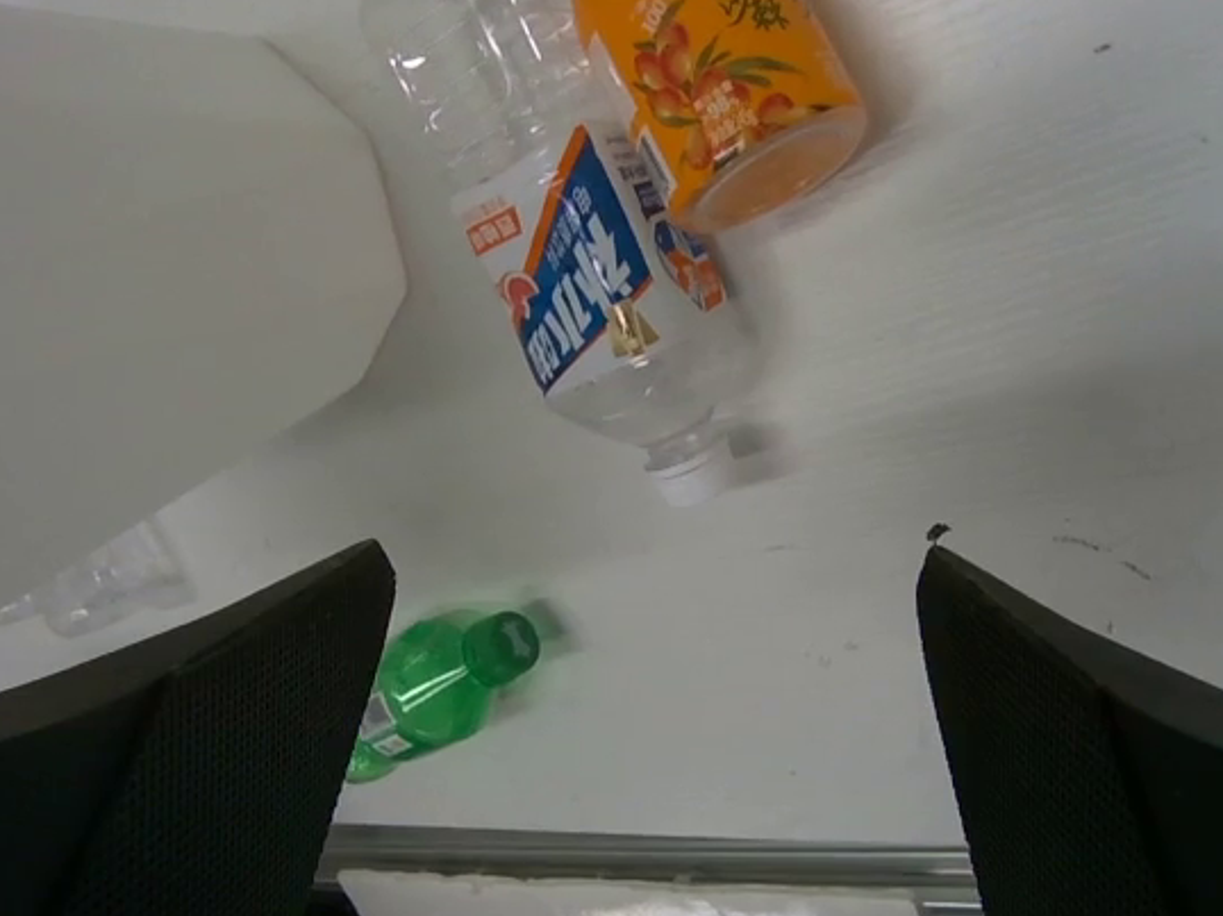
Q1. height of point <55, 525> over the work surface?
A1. 6.6 inches

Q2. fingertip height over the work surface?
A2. 7.4 inches

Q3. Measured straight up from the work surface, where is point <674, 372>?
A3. 2.2 inches

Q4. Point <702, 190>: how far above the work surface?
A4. 2.9 inches

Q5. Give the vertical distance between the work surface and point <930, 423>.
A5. 0.0 inches

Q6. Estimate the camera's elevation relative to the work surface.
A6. 11.9 inches

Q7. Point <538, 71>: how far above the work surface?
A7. 2.1 inches

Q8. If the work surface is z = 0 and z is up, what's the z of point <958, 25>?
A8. 0.0 inches

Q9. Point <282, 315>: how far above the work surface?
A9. 2.9 inches

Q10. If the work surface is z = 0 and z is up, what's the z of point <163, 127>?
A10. 3.8 inches

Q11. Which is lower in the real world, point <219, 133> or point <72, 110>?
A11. Point <219, 133>

